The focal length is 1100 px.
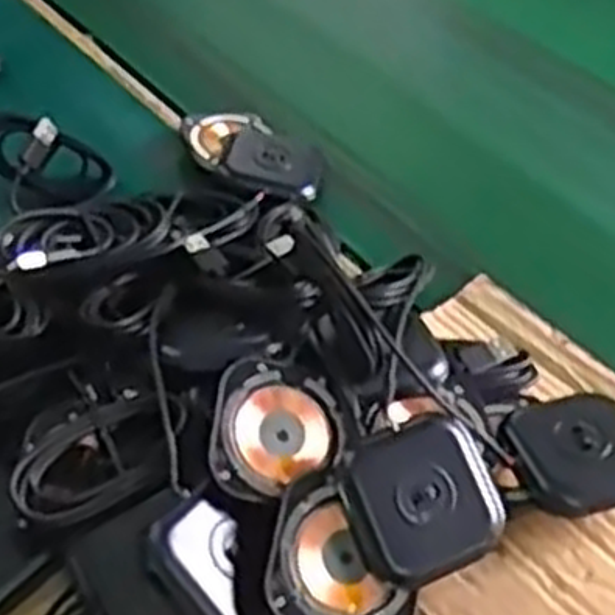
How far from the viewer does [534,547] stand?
0.47m

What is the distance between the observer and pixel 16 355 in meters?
0.51

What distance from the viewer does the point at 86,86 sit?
692mm

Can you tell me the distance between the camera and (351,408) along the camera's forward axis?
48.0 centimetres

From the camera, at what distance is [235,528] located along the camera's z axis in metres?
0.44

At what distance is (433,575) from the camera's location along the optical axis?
1.440ft

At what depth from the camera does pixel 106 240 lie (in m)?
0.54

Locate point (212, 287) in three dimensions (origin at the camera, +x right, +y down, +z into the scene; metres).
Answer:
(-0.045, -0.010, 0.526)

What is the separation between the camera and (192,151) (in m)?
0.64

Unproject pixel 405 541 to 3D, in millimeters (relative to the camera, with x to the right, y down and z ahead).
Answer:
(38, 88, 435)

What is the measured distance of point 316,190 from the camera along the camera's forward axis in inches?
24.49

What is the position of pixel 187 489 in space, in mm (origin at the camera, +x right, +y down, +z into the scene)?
(-47, 70, 447)

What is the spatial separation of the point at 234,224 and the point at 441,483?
0.20 m

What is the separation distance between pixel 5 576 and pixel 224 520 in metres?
0.09

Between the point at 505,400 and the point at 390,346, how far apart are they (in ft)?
0.22
